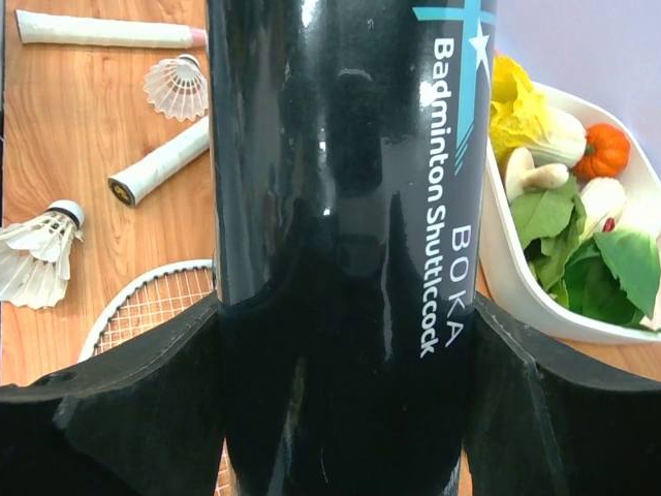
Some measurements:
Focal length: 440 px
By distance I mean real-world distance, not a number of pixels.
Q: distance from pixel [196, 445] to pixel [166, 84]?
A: Approximately 0.431 meters.
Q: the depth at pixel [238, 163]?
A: Approximately 0.091 meters.
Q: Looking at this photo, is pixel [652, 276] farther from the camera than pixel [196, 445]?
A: Yes.
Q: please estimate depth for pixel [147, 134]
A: Approximately 0.442 meters.
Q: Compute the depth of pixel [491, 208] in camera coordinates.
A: Approximately 0.461 meters.
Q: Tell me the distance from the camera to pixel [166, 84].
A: Approximately 0.458 meters.
